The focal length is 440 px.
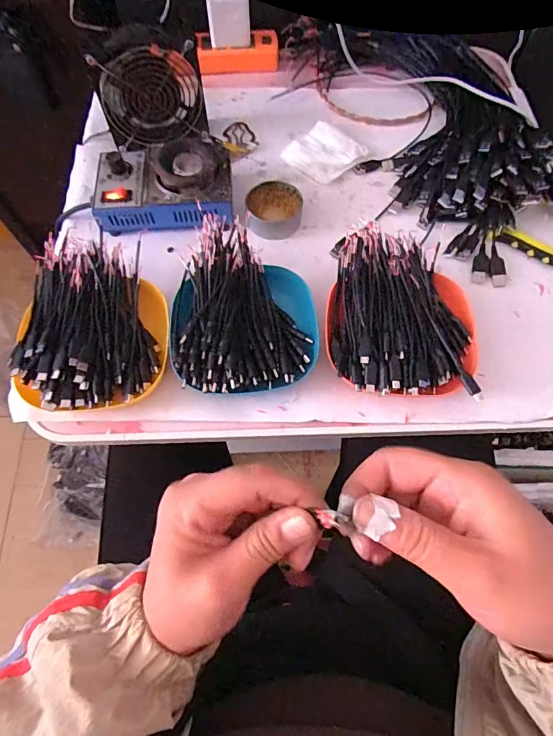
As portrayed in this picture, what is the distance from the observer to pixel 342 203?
0.516 m

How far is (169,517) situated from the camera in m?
0.216

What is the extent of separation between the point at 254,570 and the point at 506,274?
1.344 ft

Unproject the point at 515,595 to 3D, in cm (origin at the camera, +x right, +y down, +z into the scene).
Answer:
(10.1, 9.6, 18.4)

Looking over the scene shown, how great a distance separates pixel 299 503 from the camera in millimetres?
211

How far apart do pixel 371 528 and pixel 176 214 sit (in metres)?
0.393

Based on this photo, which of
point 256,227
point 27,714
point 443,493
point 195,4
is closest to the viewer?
point 443,493

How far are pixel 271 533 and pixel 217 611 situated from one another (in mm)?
42

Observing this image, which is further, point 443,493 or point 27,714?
point 27,714

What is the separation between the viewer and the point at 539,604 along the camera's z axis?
18.5 cm

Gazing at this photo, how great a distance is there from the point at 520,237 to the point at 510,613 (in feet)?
1.384

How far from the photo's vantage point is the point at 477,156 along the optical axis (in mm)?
493

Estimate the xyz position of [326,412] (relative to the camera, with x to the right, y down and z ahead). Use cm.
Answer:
(4.6, 4.2, 40.6)

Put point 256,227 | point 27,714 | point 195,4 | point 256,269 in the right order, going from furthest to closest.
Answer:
point 195,4 > point 256,227 > point 256,269 > point 27,714

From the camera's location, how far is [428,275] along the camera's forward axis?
16.81 inches

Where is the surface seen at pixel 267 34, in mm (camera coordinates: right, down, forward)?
(-13, -469, 612)

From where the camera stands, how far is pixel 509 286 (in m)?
0.462

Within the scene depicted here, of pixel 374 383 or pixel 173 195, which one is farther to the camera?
pixel 173 195

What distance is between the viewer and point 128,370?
0.399 m

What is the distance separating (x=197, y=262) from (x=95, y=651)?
1.065ft

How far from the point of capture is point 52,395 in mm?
375

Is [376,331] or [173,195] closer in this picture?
[376,331]

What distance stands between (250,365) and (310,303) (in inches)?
3.68
